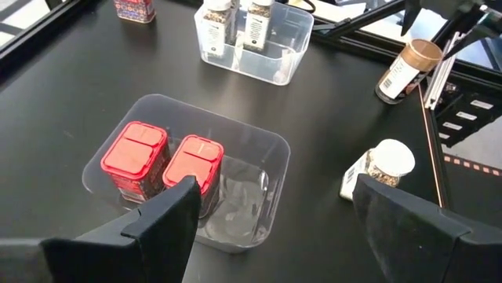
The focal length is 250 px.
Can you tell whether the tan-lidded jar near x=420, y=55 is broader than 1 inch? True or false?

true

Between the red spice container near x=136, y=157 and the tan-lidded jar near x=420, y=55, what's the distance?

0.454 meters

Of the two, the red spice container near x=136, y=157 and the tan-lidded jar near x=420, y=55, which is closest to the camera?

the red spice container

